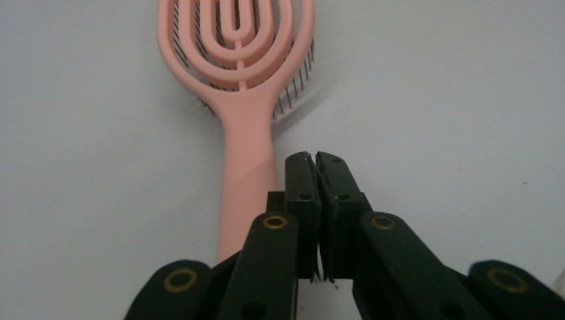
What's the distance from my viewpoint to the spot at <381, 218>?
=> Maybe 7 cm.
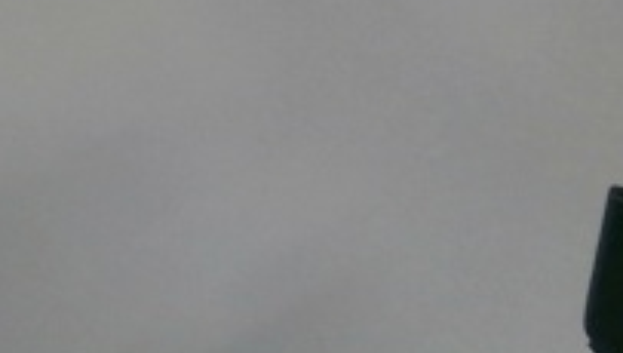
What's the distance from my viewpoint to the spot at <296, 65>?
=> Maybe 23 cm.
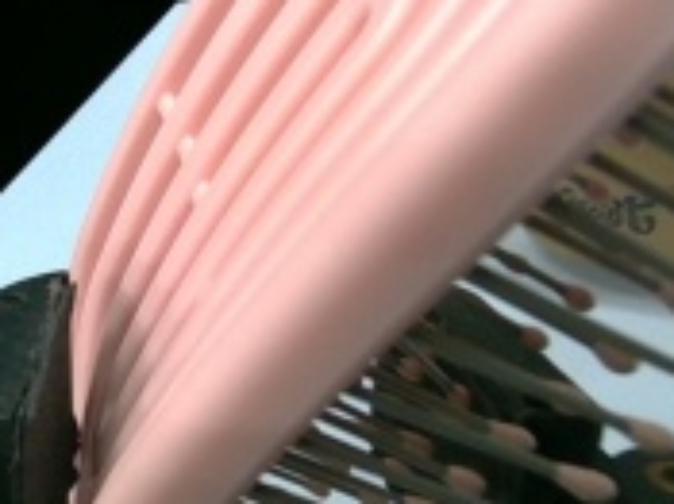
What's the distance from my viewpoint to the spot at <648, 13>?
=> Maybe 5 cm.
